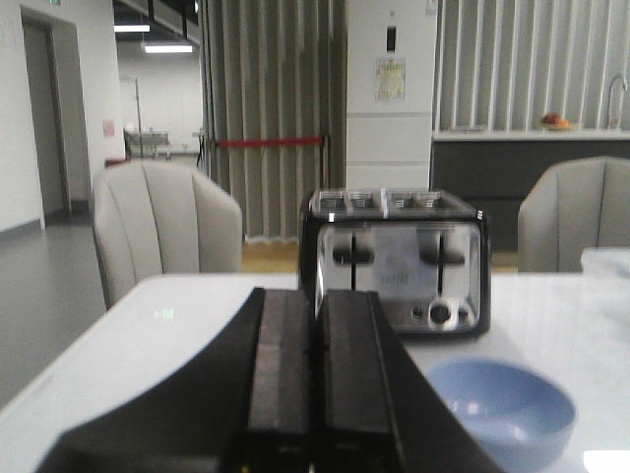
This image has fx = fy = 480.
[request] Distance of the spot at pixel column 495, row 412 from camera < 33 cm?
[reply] No.
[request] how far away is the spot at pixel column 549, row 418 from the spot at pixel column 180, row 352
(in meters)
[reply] Approx. 0.436 m.
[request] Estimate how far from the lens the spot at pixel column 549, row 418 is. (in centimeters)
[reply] Approx. 44.3 cm.
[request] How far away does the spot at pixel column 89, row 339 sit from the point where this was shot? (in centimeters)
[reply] Approx. 67.7 cm.
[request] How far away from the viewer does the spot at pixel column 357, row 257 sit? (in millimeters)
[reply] Approx. 631 mm.
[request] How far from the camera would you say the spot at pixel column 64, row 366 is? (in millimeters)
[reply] Approx. 599 mm.
